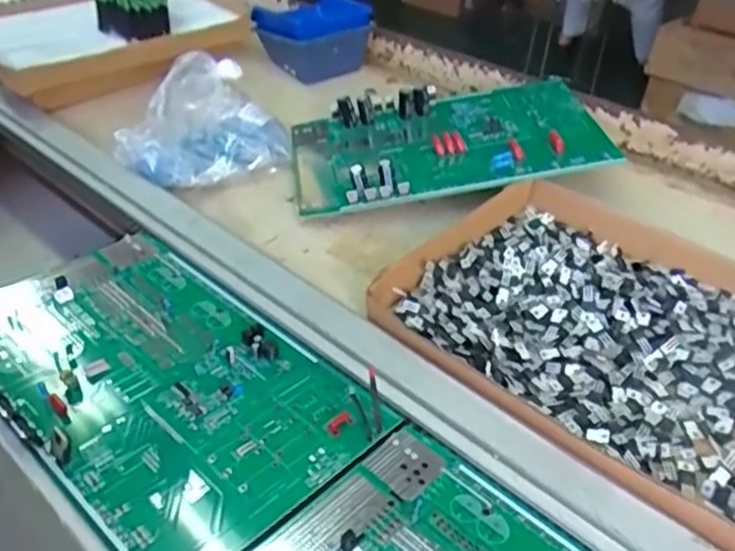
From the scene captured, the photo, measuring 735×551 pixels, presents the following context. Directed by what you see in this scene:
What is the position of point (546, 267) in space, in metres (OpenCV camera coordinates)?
(0.146, -0.006, 0.561)

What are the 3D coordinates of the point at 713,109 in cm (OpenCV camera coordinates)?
(125.8, -60.5, 251.5)

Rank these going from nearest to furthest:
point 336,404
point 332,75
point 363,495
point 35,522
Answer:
point 35,522 → point 363,495 → point 336,404 → point 332,75

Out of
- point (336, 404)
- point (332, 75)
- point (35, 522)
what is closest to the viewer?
point (35, 522)

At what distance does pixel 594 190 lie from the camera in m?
0.662

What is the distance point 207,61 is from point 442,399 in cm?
46.5

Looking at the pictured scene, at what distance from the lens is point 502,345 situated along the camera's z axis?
0.504 metres

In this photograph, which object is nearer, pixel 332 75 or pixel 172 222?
pixel 172 222

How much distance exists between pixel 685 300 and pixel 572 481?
20.8 cm

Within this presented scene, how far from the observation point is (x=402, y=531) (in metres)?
0.392

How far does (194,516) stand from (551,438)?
0.735 feet

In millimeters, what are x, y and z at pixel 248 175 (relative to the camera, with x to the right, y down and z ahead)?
(-123, -103, 709)

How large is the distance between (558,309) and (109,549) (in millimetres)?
348

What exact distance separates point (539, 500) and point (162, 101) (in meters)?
0.519

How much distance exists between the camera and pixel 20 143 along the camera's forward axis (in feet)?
2.584

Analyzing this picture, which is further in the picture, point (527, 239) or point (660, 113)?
point (660, 113)

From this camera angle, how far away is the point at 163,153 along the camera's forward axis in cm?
68.8

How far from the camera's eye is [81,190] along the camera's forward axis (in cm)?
76.1

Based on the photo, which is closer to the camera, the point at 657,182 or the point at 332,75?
the point at 657,182

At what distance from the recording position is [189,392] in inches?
18.52

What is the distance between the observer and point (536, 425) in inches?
17.70

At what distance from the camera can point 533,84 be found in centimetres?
78.0

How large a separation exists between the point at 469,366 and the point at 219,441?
7.02 inches
